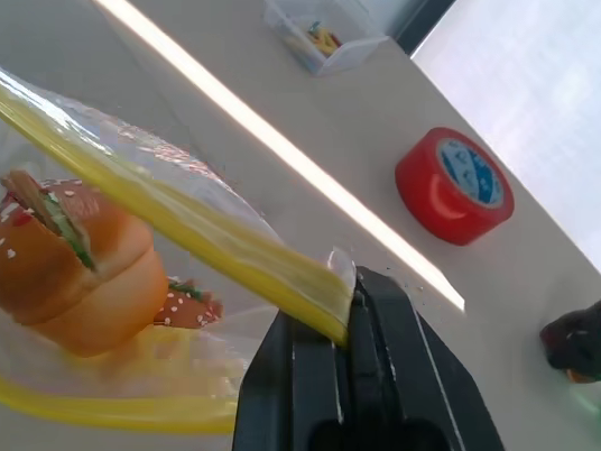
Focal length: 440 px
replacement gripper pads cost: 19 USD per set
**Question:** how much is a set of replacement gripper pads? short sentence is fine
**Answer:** A set of replacement gripper pads costs 19 USD.

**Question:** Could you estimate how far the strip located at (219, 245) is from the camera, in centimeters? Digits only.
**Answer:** 6.8

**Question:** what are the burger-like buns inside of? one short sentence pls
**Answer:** They're inside a clear bag with yellow edging.

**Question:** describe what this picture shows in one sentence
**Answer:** A dark gripper holds the yellow edge of a clear bag with burger-like buns in it, over a grey surface with a red roll of tape, a small clear container and a dark object at the right edge.

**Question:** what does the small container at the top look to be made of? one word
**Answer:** Plastic

